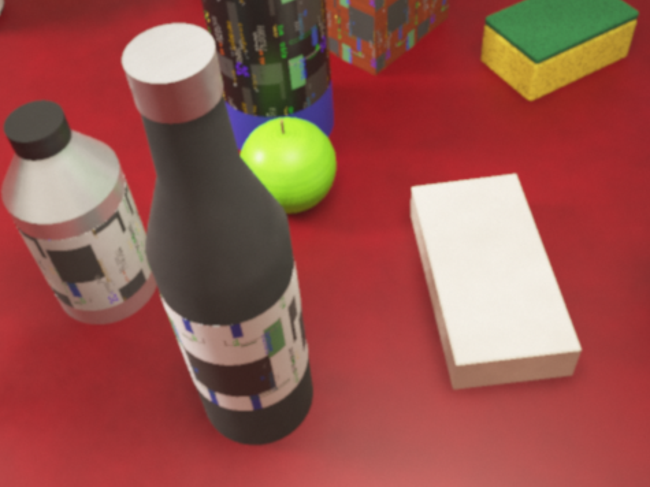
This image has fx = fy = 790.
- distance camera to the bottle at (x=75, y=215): 39.3 cm
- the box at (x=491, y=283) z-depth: 43.4 cm
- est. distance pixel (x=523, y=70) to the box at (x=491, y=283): 18.8 cm
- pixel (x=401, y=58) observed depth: 60.1 cm
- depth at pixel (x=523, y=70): 54.9 cm
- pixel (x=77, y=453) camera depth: 41.5 cm
